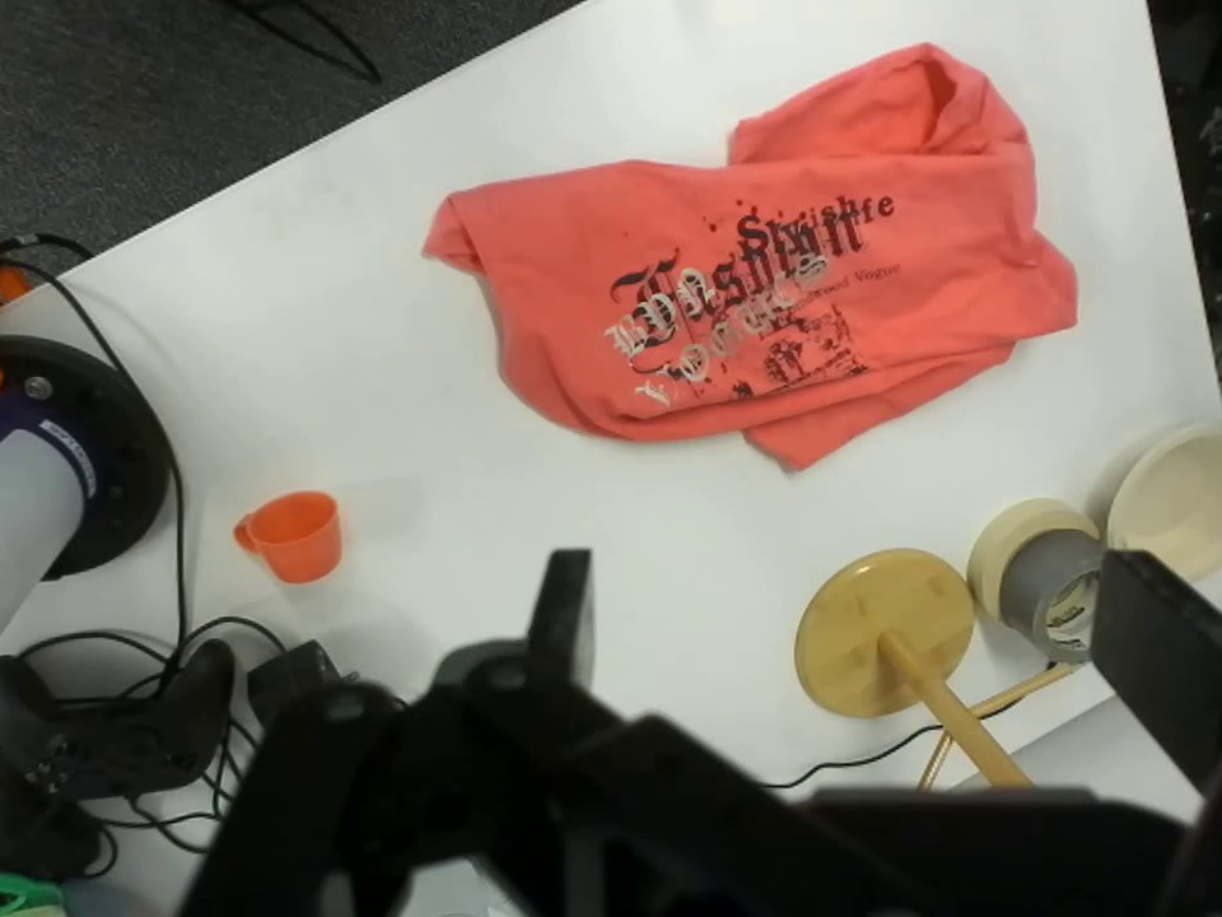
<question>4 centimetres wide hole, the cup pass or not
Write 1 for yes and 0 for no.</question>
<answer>0</answer>
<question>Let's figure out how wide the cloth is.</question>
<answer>About 23.5 centimetres.</answer>
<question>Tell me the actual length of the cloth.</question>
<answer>It comes to about 39.9 centimetres.</answer>
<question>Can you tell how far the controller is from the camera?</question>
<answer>Its depth is about 63.9 centimetres.</answer>
